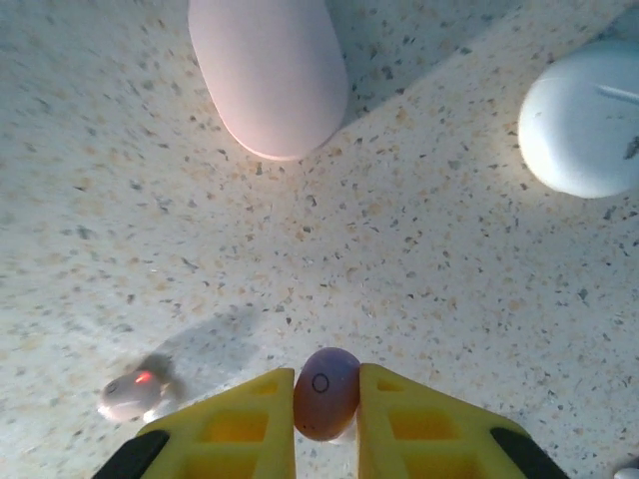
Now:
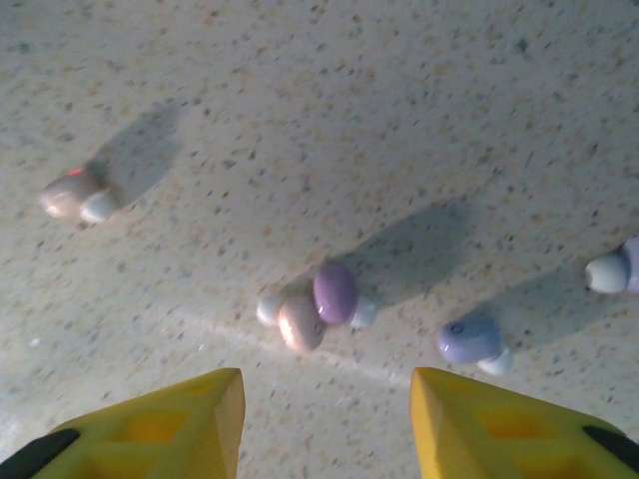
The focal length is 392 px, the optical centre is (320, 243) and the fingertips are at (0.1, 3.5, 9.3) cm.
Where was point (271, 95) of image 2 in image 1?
[357, 312]
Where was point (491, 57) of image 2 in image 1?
[557, 300]
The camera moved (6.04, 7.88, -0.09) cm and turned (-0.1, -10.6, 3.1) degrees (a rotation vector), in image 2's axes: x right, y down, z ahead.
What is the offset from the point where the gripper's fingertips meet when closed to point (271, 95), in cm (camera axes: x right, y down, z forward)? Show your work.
Same point in image 1: (357, 312)
Lens distortion: small
With the camera's turn undone = (357, 312) rotated by (0.1, 10.6, -3.1) degrees = (436, 310)
Disparity in y = 310 - 95 = 215 px
Pixels from centre = 310 - 243 = 67 px
Depth = (focal length * move down - pixels from centre * move ahead) / disparity = (392 * 7.88 - 67 * (-0.09)) / 215 = (3088.96 - (-6.03)) / 215 = 3094.99 / 215 = 14.4 cm
Right of the camera = (x - centre x) * depth / focal length = (271 - 320) * 14.4 / 392 = -1.8 cm
Down from the camera = (y - centre y) * depth / focal length = (95 - 243) * 14.4 / 392 = -5.4 cm
From the fingertips = (right, down, depth) - fingertips = (-1.8, -5.4, 14.4) - (0.1, 3.5, 9.3) = (-1.9, -8.9, 5.1) cm
Is that point where the fingertips would close? no
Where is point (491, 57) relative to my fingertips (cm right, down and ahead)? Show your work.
Same point in image 1: (557, 300)
Lens distortion: small
With the camera's turn undone = (557, 300) rotated by (0.1, 10.6, -3.1) degrees = (673, 291)
Disparity in y = 291 - 57 = 234 px
Pixels from centre = 291 - 243 = 48 px
Depth = (focal length * move down - pixels from centre * move ahead) / disparity = (392 * 7.88 - 48 * (-0.09)) / 234 = (3088.96 - (-4.32)) / 234 = 3093.28 / 234 = 13.2 cm
Right of the camera = (x - centre x) * depth / focal length = (491 - 320) * 13.2 / 392 = 5.8 cm
Down from the camera = (y - centre y) * depth / focal length = (57 - 243) * 13.2 / 392 = -6.3 cm
From the fingertips = (right, down, depth) - fingertips = (5.8, -6.3, 13.2) - (0.1, 3.5, 9.3) = (5.7, -9.8, 3.9) cm
Is that point where the fingertips would close? no
